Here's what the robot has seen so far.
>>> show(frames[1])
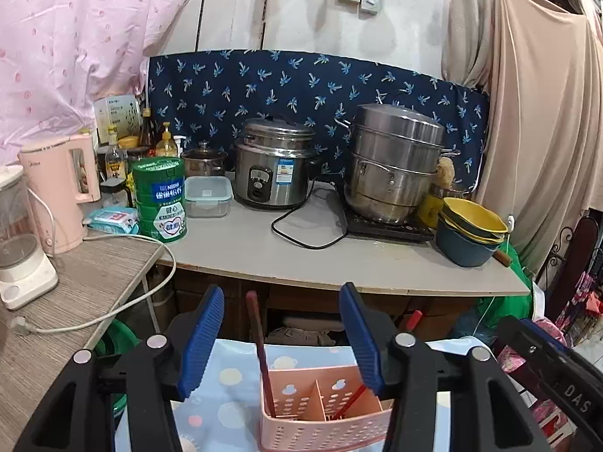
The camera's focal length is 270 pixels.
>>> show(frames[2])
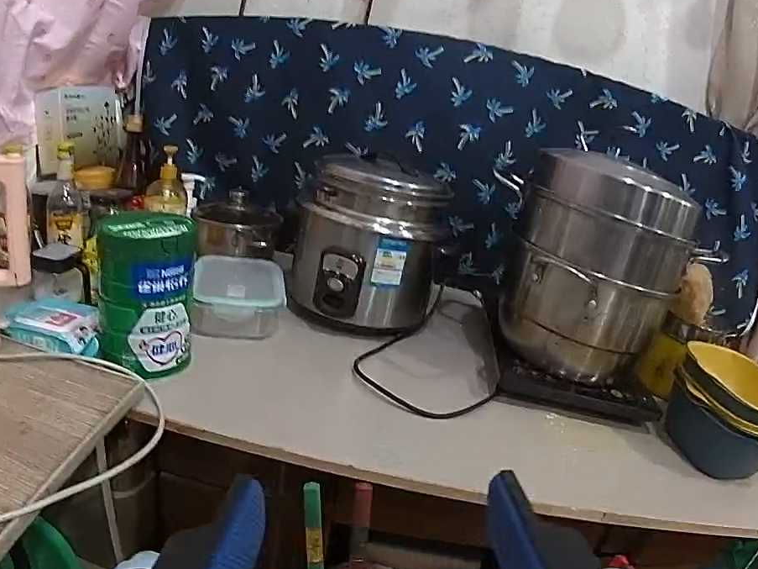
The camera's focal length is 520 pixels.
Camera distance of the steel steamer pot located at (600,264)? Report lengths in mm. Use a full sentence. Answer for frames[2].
The camera sees the steel steamer pot located at (600,264) at a depth of 652 millimetres.

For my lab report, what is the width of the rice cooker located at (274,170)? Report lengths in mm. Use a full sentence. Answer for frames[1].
The estimated width of the rice cooker located at (274,170) is 257 millimetres.

